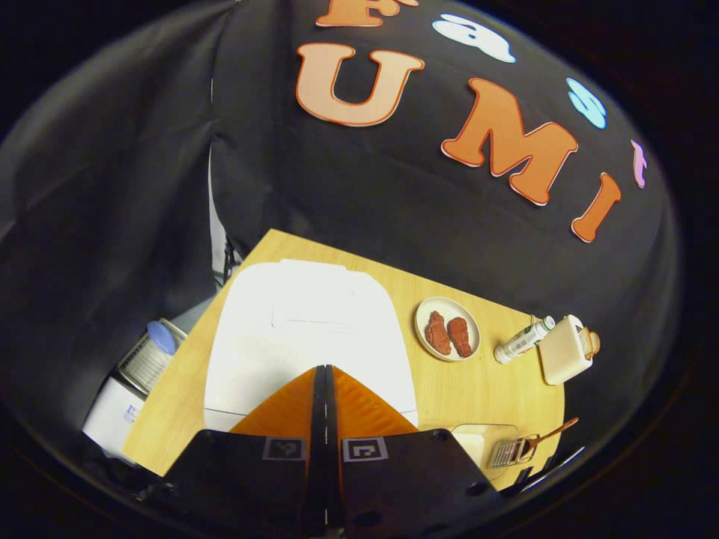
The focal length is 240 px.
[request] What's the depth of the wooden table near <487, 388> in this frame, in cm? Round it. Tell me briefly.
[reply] About 46 cm from the camera.
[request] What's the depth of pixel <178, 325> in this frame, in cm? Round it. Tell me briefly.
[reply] About 86 cm from the camera.
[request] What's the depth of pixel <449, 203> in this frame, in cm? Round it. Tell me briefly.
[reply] About 60 cm from the camera.
